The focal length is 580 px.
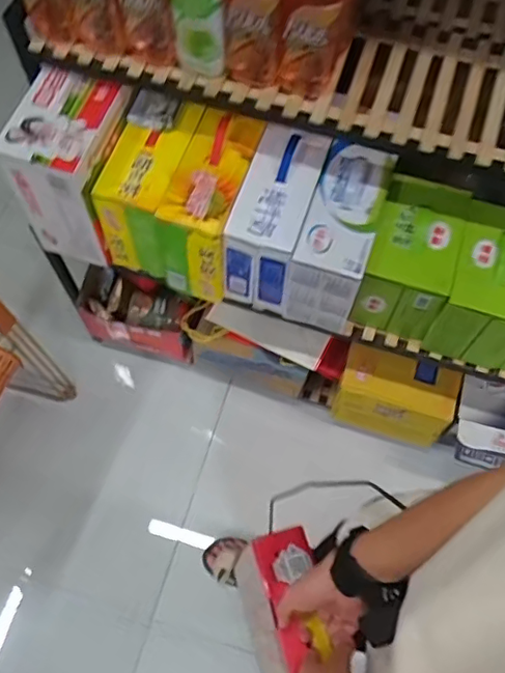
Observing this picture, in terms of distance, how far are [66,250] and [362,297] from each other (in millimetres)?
549

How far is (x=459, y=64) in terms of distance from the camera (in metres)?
0.924

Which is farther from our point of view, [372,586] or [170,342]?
[170,342]

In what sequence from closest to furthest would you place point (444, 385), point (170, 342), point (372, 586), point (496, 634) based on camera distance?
point (496, 634) → point (372, 586) → point (444, 385) → point (170, 342)

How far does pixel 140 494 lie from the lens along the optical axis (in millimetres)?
1638

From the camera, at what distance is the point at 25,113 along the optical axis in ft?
2.950

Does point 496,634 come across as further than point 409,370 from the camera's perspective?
No

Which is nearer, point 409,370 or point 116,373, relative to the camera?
point 409,370

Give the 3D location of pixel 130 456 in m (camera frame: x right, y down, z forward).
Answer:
(-0.345, 0.340, 1.640)

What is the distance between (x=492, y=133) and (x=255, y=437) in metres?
0.868

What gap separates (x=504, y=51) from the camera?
2.950ft

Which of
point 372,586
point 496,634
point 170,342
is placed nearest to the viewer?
point 496,634

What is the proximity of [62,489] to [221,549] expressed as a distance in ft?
1.616

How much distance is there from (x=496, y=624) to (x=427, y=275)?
0.694 m

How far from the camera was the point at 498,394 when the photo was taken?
1232 millimetres

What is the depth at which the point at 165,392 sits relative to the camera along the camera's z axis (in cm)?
169.5

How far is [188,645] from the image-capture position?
127.7cm

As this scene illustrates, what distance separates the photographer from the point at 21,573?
54.85 inches

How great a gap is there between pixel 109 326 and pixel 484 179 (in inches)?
33.67

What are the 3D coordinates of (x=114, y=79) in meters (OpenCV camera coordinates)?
(-0.213, -0.398, 0.909)

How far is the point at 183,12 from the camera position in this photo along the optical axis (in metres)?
0.797

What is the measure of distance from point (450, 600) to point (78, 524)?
4.435 feet

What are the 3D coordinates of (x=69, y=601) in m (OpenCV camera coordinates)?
(-0.452, 0.659, 1.437)
